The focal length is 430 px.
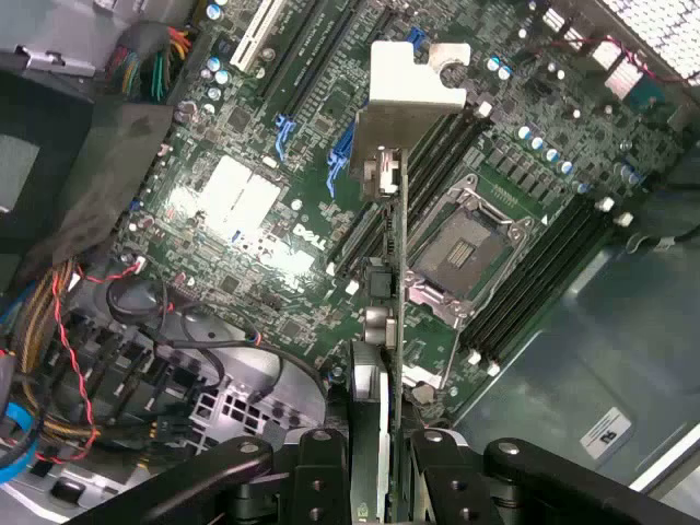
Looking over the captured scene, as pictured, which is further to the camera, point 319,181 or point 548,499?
point 319,181

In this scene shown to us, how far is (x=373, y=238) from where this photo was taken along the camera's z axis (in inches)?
13.35

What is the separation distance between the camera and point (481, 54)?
0.33 metres

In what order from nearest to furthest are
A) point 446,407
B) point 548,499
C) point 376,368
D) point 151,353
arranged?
point 548,499, point 376,368, point 151,353, point 446,407

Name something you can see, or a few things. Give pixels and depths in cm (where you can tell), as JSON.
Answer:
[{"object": "gpu", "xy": [388, 242]}, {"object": "green motherboard", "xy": [231, 197], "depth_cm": 33.4}, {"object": "CPU socket", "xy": [454, 257], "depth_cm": 34.2}]

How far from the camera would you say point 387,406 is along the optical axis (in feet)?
0.42

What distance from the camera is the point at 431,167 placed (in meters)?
0.34

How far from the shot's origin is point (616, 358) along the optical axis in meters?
0.35

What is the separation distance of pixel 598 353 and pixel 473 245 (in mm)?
143

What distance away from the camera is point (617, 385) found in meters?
0.35

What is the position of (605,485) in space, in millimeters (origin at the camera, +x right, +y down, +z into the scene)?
(51, 43, 85)

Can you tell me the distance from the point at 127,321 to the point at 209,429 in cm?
10.5

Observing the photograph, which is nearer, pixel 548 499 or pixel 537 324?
pixel 548 499

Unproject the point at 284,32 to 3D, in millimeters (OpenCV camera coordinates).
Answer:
(-47, -173, 314)

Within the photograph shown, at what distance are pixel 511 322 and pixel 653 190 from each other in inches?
6.05

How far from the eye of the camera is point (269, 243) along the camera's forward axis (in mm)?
339

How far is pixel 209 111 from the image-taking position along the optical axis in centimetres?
32.0

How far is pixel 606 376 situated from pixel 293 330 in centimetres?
26.4
